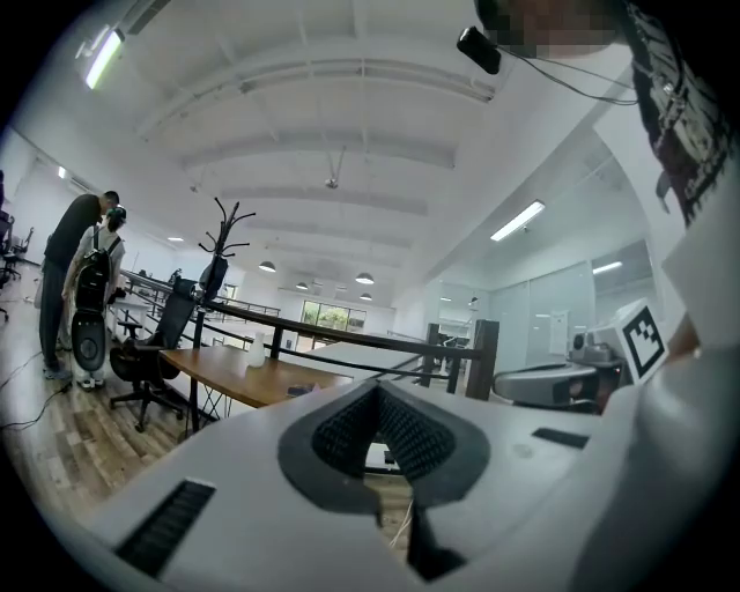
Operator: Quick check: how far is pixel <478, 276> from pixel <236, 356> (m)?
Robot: Looks like 4.389 metres.
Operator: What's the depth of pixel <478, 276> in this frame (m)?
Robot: Pixel <478, 276> sits about 3.658 metres away.
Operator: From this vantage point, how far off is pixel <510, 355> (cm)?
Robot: That's 278.5 centimetres.
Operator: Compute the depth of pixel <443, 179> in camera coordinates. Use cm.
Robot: 268.4 centimetres or so.
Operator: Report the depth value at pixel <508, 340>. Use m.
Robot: The camera is 2.948 metres from pixel <508, 340>.
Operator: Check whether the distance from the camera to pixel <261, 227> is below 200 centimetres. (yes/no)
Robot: no
